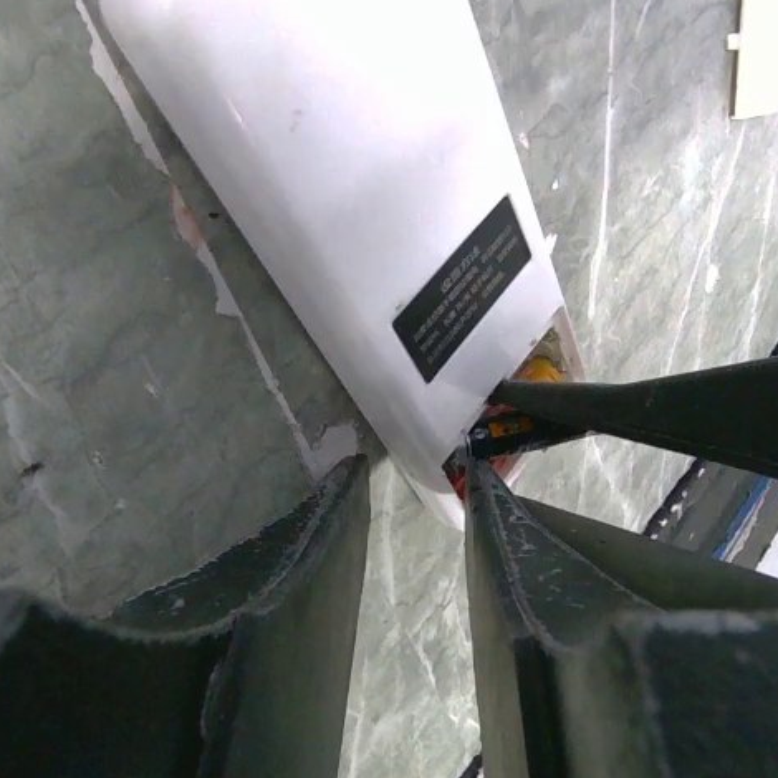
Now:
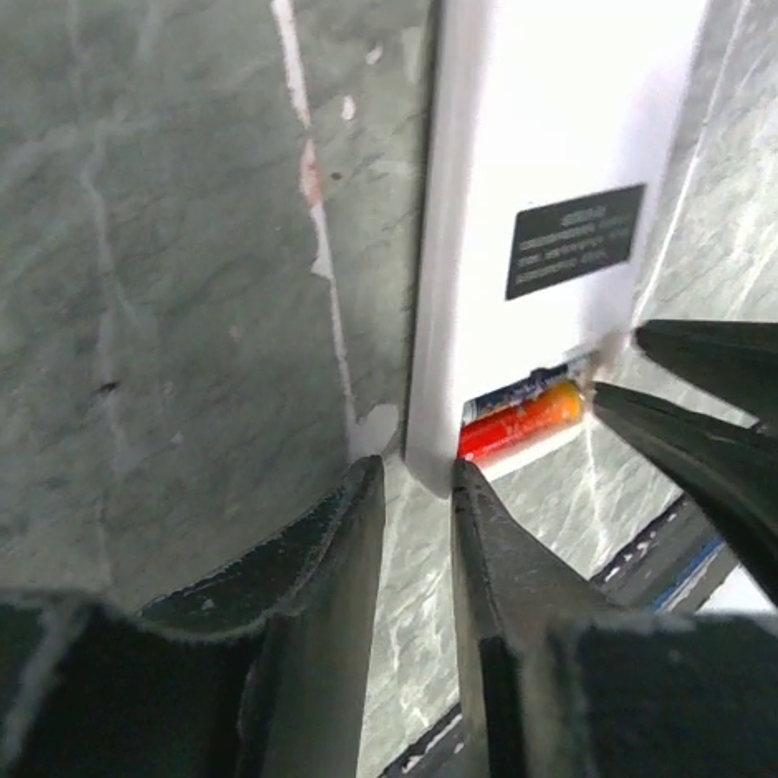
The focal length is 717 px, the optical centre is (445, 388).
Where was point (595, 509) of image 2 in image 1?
[609, 481]
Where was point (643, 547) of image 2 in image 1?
[677, 508]
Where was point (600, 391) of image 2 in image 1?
moved
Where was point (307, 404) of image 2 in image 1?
[251, 442]
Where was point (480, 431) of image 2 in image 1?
moved
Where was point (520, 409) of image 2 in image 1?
moved
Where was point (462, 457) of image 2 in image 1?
moved
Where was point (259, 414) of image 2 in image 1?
[201, 462]
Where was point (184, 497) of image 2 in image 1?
[146, 559]
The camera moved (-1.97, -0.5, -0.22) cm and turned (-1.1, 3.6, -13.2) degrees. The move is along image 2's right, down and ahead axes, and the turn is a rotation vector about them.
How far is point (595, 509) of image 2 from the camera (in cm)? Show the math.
In image 1: (609, 481)
Lens distortion: small
Without the rotation = (609, 481) rotated by (1.1, -3.6, 13.2) degrees = (539, 496)
Shift in x = 539 - 595 = -56 px
Pixels from centre = 539 - 445 = 94 px
Depth = (focal length · move right - pixels from centre · move ahead) / shift = (717 · (-1.97) - 94 · (-0.22)) / (-56) = (-1412.49 - (-20.68)) / (-56) = -1391.81 / (-56) = 24.9 cm
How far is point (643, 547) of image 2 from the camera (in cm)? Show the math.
In image 1: (677, 508)
Lens distortion: small
Without the rotation = (677, 508) rotated by (1.1, -3.6, 13.2) degrees = (597, 536)
Shift in x = 597 - 643 = -46 px
Pixels from centre = 597 - 445 = 152 px
Depth = (focal length · move right - pixels from centre · move ahead) / shift = (717 · (-1.97) - 152 · (-0.22)) / (-46) = (-1412.49 - (-33.44)) / (-46) = -1379.05 / (-46) = 30.0 cm
